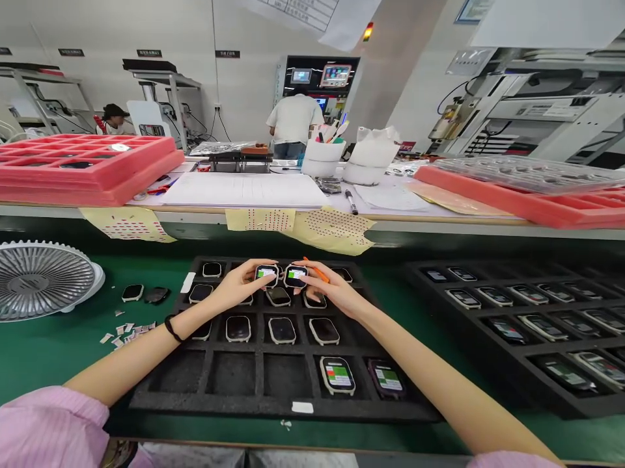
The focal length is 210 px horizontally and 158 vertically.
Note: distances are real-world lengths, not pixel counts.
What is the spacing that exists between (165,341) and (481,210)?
59.9cm

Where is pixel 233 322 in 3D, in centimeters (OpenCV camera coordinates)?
(-12.4, 19.1, 31.3)

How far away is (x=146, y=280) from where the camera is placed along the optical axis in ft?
1.33

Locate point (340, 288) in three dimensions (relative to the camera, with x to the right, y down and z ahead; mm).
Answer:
(40, 110, 340)

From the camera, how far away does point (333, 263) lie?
50.6 centimetres

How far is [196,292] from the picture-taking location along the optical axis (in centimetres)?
34.0

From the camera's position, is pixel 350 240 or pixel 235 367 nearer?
pixel 235 367

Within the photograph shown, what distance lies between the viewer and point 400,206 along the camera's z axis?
451 mm

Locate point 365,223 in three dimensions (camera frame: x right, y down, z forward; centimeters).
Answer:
(9.0, -2.4, 42.3)

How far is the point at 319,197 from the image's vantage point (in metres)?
0.42

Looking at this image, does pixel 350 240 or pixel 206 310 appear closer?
pixel 206 310

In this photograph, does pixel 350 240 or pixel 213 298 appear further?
pixel 350 240

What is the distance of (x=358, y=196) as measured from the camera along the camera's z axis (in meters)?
0.47

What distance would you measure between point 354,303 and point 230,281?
18.7cm

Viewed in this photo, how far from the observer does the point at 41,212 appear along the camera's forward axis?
0.876ft

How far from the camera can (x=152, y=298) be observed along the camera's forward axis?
36.3cm

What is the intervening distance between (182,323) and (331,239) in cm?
32.0

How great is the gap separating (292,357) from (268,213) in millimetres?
296

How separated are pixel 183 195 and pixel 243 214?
0.417ft

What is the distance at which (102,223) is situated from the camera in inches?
12.07

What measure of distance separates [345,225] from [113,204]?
40.7 centimetres
